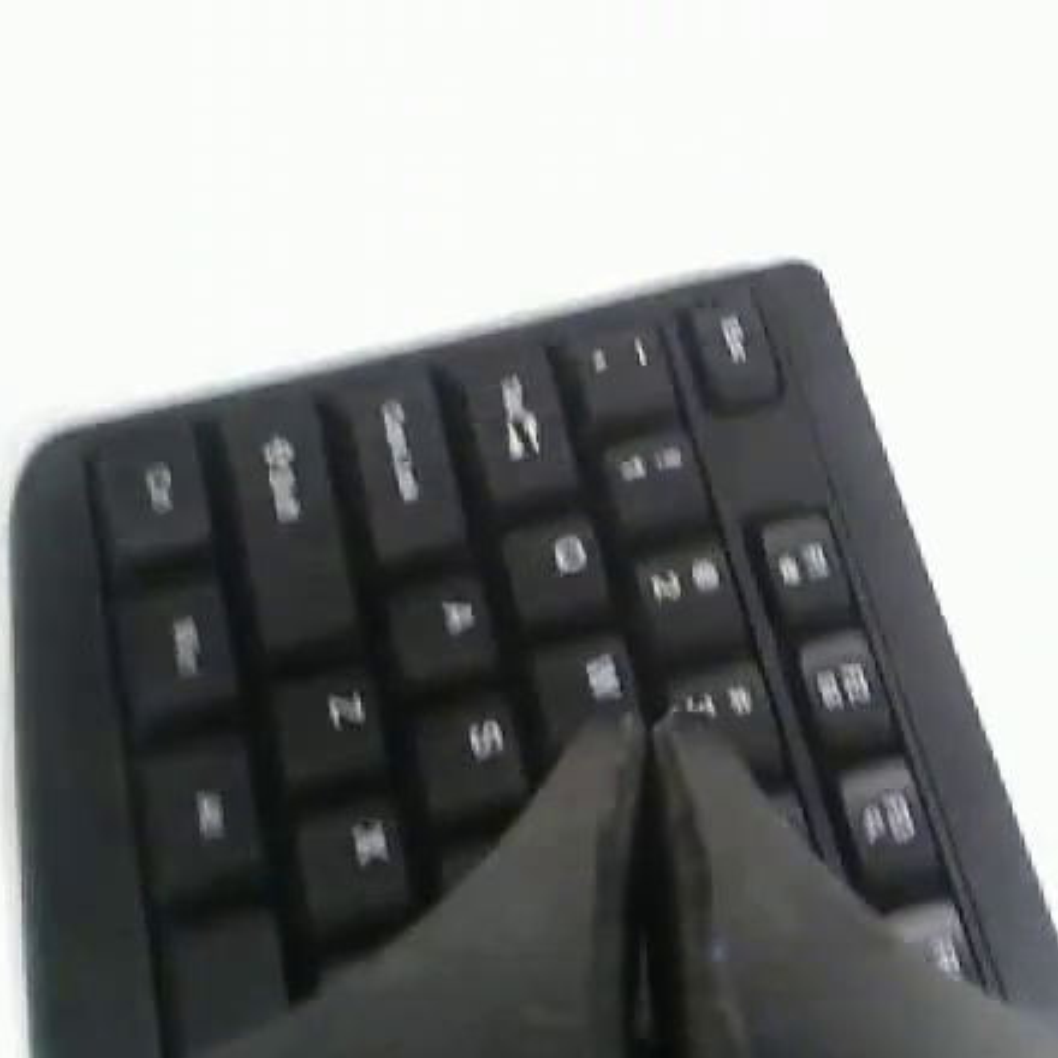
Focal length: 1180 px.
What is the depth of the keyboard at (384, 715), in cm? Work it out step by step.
Physical size ~ 14.0 cm
Edge pixels: (17, 759), (950, 648)
Size in the image = sqrt((950 - 17)**2 + (759 - 648)**2) = 940 px
Depth = focal length * physical size / size in the image = 1180 * 14.0 / 940 = 17.6 cm
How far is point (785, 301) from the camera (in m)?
0.198
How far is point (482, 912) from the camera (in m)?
0.077
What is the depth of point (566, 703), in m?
0.174
